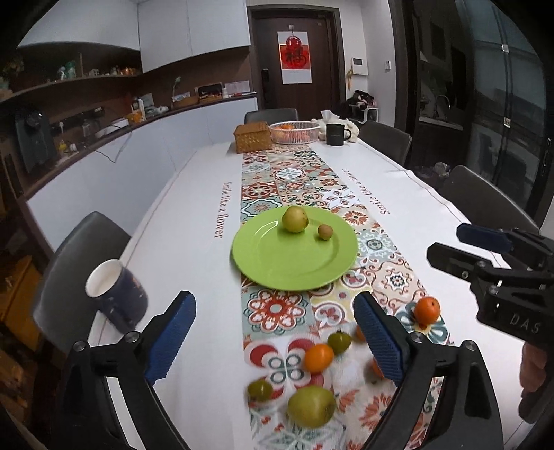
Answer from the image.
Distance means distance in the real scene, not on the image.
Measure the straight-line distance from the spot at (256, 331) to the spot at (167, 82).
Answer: My estimate is 232.8cm.
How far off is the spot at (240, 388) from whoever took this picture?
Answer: Close to 19.9cm.
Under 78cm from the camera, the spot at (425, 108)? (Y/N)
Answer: N
